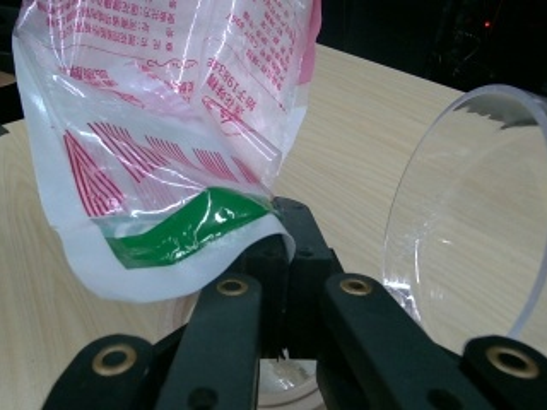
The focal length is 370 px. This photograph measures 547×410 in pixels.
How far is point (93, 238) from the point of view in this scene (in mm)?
80

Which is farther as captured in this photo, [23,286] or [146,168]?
[23,286]

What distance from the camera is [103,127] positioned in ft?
0.286

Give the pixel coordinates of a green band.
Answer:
[194,226]

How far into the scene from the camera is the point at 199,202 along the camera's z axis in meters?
0.084

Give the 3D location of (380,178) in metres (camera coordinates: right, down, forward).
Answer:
(0.102, -0.026, 0.371)

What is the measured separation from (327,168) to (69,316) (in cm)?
26.4

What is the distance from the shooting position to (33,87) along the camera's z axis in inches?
3.38

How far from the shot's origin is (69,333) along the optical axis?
0.235 metres

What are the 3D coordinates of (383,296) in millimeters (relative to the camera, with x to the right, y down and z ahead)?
(20, 17, 71)

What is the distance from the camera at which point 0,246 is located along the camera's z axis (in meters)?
0.294

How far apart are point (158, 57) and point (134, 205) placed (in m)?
0.054

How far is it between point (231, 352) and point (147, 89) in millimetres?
76

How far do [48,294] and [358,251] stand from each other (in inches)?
9.28

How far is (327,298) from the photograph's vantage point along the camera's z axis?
71 millimetres

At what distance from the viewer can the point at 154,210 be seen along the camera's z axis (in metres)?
0.084

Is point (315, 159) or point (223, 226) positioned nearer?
point (223, 226)

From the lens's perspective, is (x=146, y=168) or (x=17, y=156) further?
(x=17, y=156)
